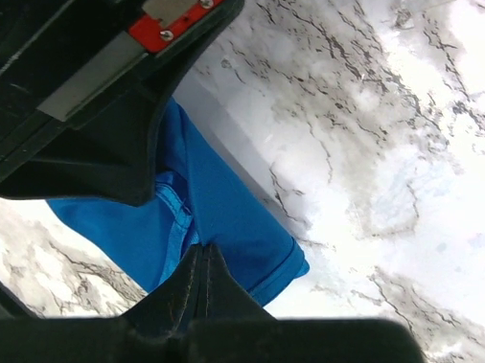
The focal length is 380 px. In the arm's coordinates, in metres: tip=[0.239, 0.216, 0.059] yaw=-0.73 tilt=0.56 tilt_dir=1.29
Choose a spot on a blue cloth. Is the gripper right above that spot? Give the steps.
Blue cloth: at (203, 206)
Spot straight below the gripper: (231, 211)
Offset right in the image ≈ -0.001 m
Offset up in the image ≈ 0.019 m
Image right, in the arm's axes = (cos(yaw), sin(yaw)) = (cos(-0.73), sin(-0.73)) = (0.745, -0.667)
Image up, in the arm's axes = (-sin(yaw), cos(yaw)) = (0.667, 0.745)
Move = offset right × image right + offset up × image up = -0.001 × (0.745, -0.667) + 0.019 × (0.667, 0.745) = (0.012, 0.015) m
Target = tip + move = (0.239, 0.216) + (0.012, 0.015) = (0.251, 0.231) m
Length of the move = √(0.012² + 0.015²) = 0.019 m
Lined up (within 0.02 m)? 0.019 < 0.02, so yes
